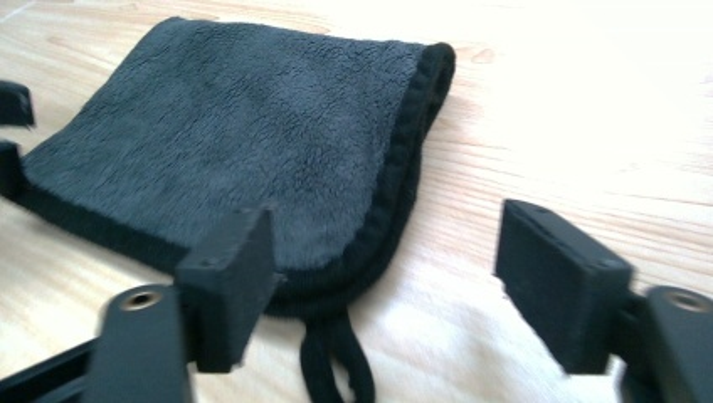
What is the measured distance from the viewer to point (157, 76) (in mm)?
209

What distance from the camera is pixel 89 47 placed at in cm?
28.9

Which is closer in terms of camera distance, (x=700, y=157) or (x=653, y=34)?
(x=700, y=157)

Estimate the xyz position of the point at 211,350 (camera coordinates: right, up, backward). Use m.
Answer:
(-0.027, -0.028, -0.068)

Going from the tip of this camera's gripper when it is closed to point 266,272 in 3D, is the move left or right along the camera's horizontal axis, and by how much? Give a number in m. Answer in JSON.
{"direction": "left", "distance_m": 0.031}

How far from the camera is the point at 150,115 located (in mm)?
196

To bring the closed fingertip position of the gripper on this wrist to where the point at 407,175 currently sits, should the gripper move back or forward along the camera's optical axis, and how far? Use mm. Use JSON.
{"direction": "forward", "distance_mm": 32}

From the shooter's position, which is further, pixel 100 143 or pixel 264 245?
pixel 100 143

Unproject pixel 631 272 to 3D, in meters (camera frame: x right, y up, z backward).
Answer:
(0.049, -0.013, -0.065)

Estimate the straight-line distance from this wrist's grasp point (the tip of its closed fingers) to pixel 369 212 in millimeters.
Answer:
24

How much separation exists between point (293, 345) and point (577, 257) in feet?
0.336

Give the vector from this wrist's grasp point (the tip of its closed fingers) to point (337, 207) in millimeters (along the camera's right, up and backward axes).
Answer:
(-16, 4, -31)

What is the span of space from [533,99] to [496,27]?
6.7cm

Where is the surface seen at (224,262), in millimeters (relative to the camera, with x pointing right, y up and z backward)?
(-24, -11, -68)

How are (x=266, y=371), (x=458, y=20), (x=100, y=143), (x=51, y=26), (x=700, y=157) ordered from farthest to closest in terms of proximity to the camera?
(x=51, y=26)
(x=458, y=20)
(x=100, y=143)
(x=700, y=157)
(x=266, y=371)

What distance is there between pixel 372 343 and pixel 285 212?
0.061 meters

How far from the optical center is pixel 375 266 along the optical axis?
133mm

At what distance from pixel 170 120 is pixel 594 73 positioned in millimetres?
222

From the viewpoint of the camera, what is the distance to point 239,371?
13.3 cm

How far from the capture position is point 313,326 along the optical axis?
134mm

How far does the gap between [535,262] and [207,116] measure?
168 mm

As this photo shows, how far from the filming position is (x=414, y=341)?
12.9 cm

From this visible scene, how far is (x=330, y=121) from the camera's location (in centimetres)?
16.6

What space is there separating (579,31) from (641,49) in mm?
33

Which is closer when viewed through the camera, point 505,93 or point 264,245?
point 264,245

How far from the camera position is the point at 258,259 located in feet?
0.278

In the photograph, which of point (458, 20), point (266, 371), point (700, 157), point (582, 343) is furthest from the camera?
point (458, 20)
